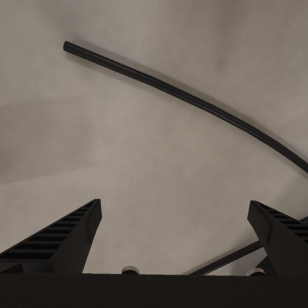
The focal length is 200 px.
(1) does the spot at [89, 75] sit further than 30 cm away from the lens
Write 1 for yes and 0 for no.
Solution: 0
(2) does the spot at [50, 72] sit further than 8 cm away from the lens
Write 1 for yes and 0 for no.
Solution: 1
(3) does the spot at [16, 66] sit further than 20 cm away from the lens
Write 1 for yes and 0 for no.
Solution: 0
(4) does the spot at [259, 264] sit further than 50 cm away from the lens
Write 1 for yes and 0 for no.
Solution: 0
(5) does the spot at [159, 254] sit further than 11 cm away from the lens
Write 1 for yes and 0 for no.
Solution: 1
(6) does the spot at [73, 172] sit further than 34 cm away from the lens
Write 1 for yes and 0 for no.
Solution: 0
